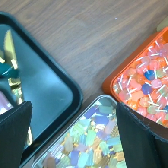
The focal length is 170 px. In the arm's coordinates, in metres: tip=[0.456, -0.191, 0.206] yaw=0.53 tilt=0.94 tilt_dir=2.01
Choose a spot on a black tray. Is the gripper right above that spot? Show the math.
Black tray: at (45, 85)
Where the gripper would land: (64, 99)
Error right in the image ≈ -0.038 m
Error up in the image ≈ 0.027 m
Image right, in the arm's axes = (cos(yaw), sin(yaw)) = (cos(0.53), sin(0.53)) = (0.863, 0.506)
Image up, in the arm's axes = (-sin(yaw), cos(yaw)) = (-0.506, 0.863)
Move = error right × image right + error up × image up = -0.038 × (0.863, 0.506) + 0.027 × (-0.506, 0.863) = (-0.046, 0.004) m
Goal = tip + move = (0.456, -0.191) + (-0.046, 0.004) = (0.410, -0.187) m
Distance to move = √((-0.046)² + 0.004²) = 0.046 m
Lined up (within 0.02 m)? 0.046 ≥ 0.02, so no
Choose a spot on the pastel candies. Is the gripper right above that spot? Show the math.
Pastel candies: at (89, 154)
Where the gripper would land: (64, 99)
Error right in the image ≈ 0.049 m
Error up in the image ≈ -0.108 m
Image right, in the arm's axes = (cos(yaw), sin(yaw)) = (cos(0.53), sin(0.53)) = (0.863, 0.506)
Image up, in the arm's axes = (-sin(yaw), cos(yaw)) = (-0.506, 0.863)
Move = error right × image right + error up × image up = 0.049 × (0.863, 0.506) + (-0.108) × (-0.506, 0.863) = (0.097, -0.068) m
Goal = tip + move = (0.456, -0.191) + (0.097, -0.068) = (0.553, -0.259) m
Distance to move = √(0.097² + (-0.068)²) = 0.118 m
Lined up (within 0.02 m)? 0.118 ≥ 0.02, so no
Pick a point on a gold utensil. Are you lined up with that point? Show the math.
Gold utensil: at (8, 59)
Where the gripper would land: (64, 99)
Error right in the image ≈ -0.106 m
Error up in the image ≈ 0.074 m
Image right, in the arm's axes = (cos(yaw), sin(yaw)) = (cos(0.53), sin(0.53)) = (0.863, 0.506)
Image up, in the arm's axes = (-sin(yaw), cos(yaw)) = (-0.506, 0.863)
Move = error right × image right + error up × image up = -0.106 × (0.863, 0.506) + 0.074 × (-0.506, 0.863) = (-0.129, 0.010) m
Goal = tip + move = (0.456, -0.191) + (-0.129, 0.010) = (0.327, -0.181) m
Distance to move = √((-0.129)² + 0.010²) = 0.129 m
Lined up (within 0.02 m)? 0.129 ≥ 0.02, so no
